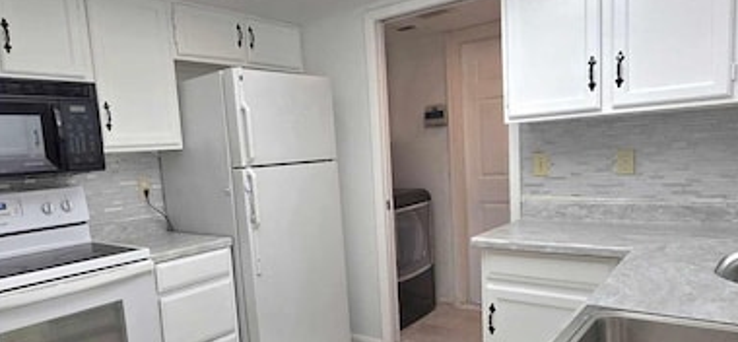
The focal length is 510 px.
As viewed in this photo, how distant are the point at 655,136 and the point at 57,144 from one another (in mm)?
2476

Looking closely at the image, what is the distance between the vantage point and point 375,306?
3.08 m

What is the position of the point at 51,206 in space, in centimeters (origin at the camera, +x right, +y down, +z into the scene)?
(-144, 16, 224)

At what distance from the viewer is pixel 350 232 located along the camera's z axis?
3.15 metres

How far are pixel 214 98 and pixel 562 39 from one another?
1549 millimetres

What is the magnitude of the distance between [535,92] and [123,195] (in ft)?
6.71

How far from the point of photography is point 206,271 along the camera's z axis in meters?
2.36

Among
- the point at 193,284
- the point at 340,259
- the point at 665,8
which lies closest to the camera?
the point at 665,8

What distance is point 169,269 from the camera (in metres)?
2.20

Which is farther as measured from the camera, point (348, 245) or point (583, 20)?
point (348, 245)

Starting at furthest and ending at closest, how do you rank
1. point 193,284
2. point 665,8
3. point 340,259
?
point 340,259 → point 193,284 → point 665,8

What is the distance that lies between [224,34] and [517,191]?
1.73 m

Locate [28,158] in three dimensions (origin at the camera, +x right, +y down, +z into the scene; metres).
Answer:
(-1.41, -0.05, 2.05)

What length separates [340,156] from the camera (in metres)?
3.15

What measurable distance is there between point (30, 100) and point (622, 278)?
2213mm

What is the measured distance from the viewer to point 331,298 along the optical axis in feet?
9.39

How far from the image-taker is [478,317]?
360 cm

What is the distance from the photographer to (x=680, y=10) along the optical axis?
6.22ft

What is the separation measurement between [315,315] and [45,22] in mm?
1874

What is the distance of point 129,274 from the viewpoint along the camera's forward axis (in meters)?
2.01

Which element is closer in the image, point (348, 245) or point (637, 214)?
point (637, 214)

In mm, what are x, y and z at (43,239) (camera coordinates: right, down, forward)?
(-1457, 309, 2191)

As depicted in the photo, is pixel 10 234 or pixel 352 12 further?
pixel 352 12
